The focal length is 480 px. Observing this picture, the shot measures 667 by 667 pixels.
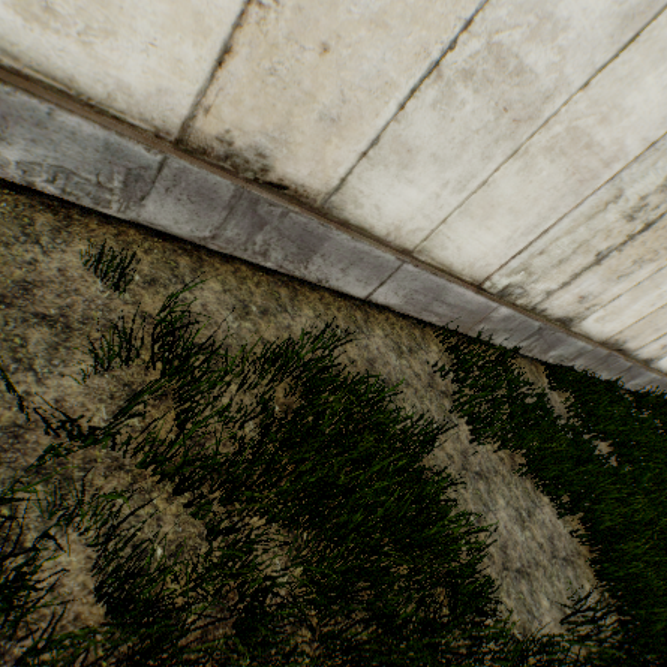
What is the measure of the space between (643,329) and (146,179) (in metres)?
7.93

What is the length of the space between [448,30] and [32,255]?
3037mm

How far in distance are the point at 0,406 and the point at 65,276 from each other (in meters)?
1.06

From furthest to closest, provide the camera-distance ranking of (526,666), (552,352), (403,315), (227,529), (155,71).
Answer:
(552,352) → (403,315) → (526,666) → (155,71) → (227,529)

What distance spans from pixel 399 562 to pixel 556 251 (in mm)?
3961

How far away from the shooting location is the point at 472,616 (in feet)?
12.0

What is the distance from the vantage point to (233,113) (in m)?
3.30

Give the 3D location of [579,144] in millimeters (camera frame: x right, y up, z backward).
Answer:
(2146, 1623, -4288)

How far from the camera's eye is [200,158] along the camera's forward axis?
3.49 m

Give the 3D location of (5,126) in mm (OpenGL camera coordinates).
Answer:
(-1921, 1195, -2981)

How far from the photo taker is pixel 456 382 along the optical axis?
5.69 metres

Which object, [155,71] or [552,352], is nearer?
[155,71]

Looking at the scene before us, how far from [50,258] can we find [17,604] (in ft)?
7.19

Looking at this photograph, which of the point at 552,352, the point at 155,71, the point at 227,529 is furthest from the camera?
the point at 552,352

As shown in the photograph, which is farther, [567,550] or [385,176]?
[567,550]

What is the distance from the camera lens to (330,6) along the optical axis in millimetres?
2954

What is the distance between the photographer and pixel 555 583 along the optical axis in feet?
15.2

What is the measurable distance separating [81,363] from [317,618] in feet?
6.73

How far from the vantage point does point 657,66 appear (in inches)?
152

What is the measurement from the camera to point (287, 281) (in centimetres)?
483

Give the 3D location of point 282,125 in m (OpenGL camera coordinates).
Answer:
(-0.35, 1.42, -3.46)

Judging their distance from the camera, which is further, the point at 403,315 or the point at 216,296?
the point at 403,315

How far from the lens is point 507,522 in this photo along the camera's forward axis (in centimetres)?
474
